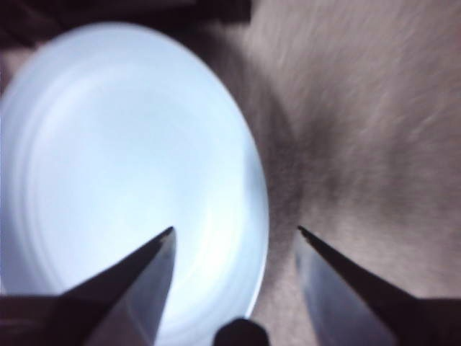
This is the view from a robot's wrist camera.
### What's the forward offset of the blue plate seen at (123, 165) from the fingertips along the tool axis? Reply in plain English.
Along where the gripper points, the separation between its tips and the blue plate seen at (123, 165) is 8.7 cm.

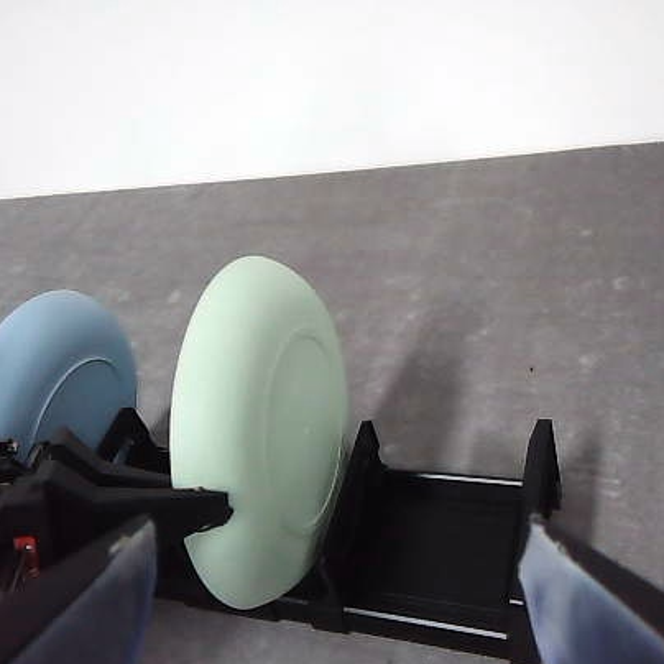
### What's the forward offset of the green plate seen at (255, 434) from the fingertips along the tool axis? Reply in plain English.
Along where the gripper points, the separation between its tips and the green plate seen at (255, 434) is 20.5 cm.

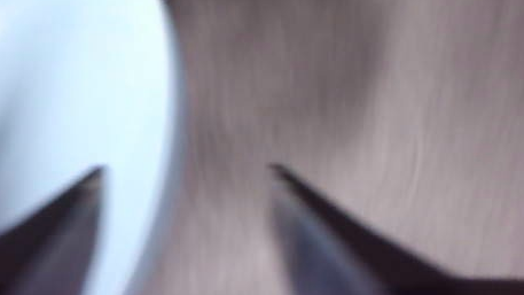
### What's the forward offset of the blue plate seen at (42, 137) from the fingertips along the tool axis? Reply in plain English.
Along where the gripper points, the separation between its tips and the blue plate seen at (42, 137) is 9.3 cm.

